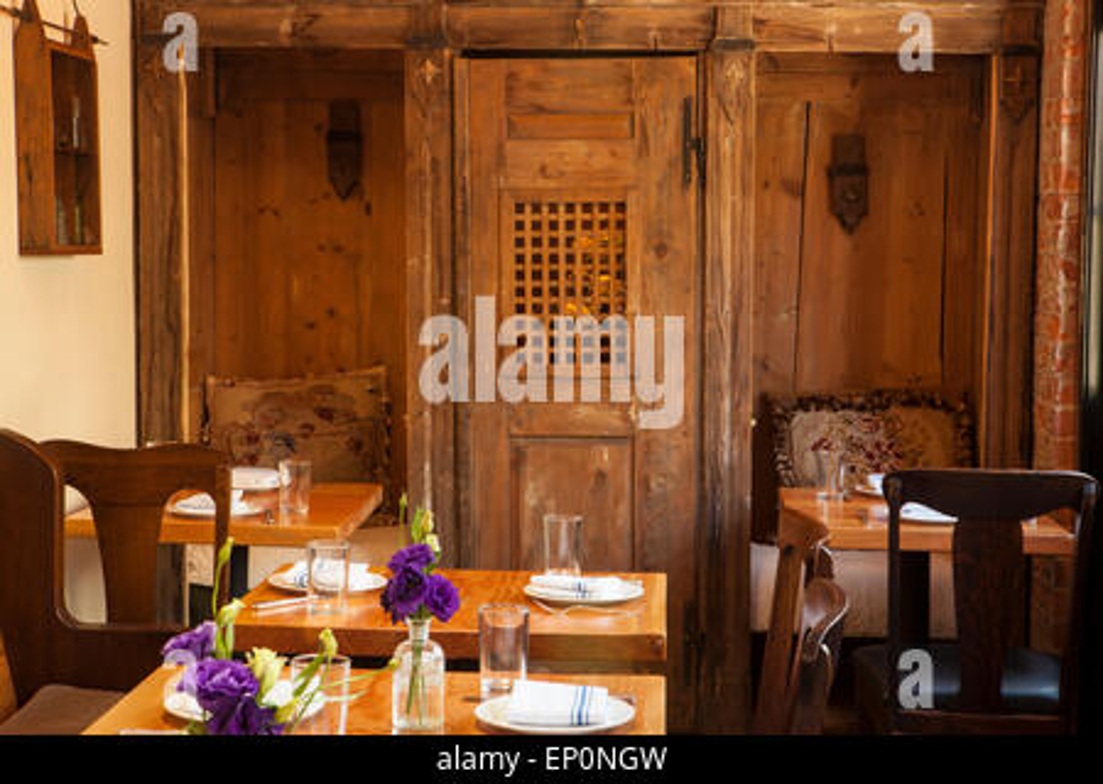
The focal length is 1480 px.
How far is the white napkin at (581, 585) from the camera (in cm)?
286.9
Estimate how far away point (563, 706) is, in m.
2.092
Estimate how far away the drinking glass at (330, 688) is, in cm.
197.0
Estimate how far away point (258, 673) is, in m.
1.560
